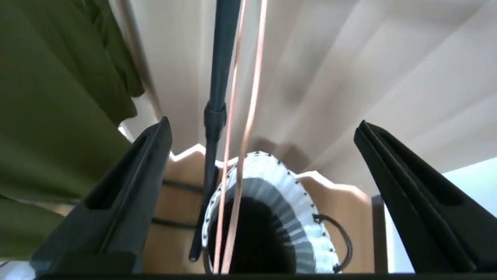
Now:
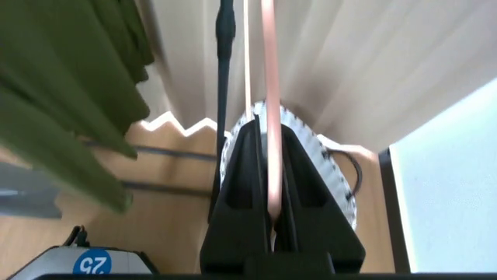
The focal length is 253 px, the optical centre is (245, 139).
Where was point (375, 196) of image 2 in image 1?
[363, 240]
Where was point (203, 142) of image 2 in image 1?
[192, 169]
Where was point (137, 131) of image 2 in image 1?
hidden
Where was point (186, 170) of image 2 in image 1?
[175, 200]
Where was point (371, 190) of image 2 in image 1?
[360, 234]
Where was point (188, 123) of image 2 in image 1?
[181, 149]
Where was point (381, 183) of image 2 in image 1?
[371, 228]
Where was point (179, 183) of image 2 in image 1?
[166, 212]
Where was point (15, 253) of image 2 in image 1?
out of view
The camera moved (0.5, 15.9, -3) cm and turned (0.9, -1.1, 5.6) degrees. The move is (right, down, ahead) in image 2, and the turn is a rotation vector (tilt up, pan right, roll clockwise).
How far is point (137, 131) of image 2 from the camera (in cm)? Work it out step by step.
Same point in image 1: hidden, so can't triangulate
Estimated depth ~ 110.9 cm
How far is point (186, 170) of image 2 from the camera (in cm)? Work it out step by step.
Same point in image 1: (175, 200)
Lens distortion: small
With the camera's turn undone = (175, 200) rotated by (-0.9, 1.1, -5.6) degrees = (186, 210)
Shift in y = 210 - 170 = 40 px
Pixels from centre = 210 - 139 = 71 px
Depth = (focal length * move down - pixels from centre * move ahead) / shift = (253 * 15.9 - 71 * (-3)) / 40 = (4022.7 - (-213)) / 40 = 4235.7 / 40 = 105.9 cm
